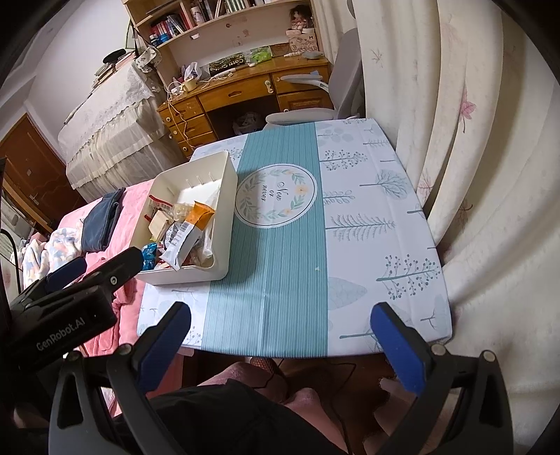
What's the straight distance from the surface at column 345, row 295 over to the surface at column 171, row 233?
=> 35.0 cm
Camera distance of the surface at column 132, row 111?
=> 106.1 cm
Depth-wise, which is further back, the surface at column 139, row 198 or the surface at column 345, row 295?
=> the surface at column 139, row 198
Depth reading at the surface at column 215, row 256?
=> 36.2 cm
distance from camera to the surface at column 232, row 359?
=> 94.0 cm
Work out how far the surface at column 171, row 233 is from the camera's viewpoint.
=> 39.1 cm
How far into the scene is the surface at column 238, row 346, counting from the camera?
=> 34.1 cm
